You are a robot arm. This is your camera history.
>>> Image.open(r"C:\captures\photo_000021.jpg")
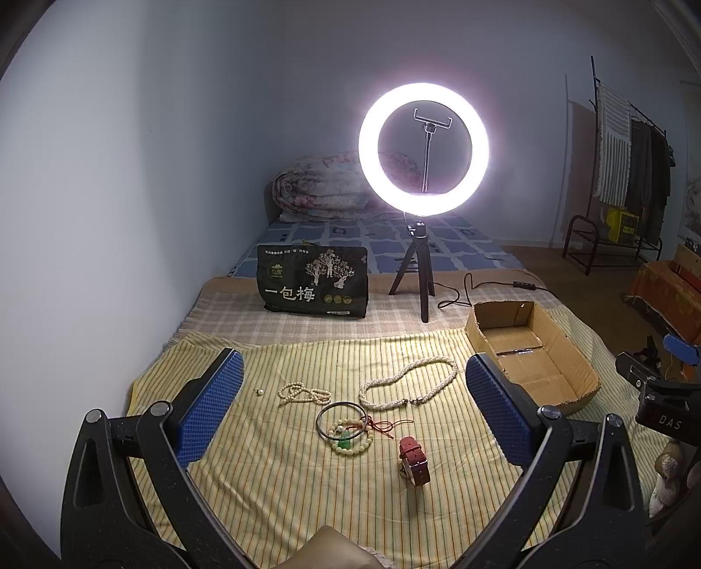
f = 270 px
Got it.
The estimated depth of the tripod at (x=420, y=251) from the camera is 53.6 centimetres.
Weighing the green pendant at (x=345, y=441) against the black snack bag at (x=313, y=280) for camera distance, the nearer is the green pendant.
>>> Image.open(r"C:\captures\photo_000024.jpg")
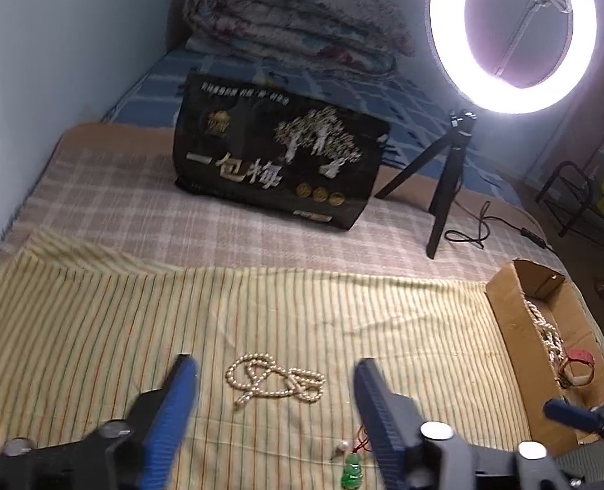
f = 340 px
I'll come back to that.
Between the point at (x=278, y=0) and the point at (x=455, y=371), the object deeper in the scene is the point at (x=278, y=0).
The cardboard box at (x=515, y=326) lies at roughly 35.0 centimetres from the camera.
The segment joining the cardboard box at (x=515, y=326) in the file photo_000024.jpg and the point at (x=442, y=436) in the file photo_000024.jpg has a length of 36.6 centimetres.
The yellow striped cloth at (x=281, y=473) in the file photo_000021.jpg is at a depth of 25.6 centimetres.
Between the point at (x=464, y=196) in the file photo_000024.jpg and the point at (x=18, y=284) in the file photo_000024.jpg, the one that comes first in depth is the point at (x=18, y=284) in the file photo_000024.jpg.
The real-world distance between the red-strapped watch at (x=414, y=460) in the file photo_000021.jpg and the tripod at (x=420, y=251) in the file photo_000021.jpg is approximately 39.7 centimetres.
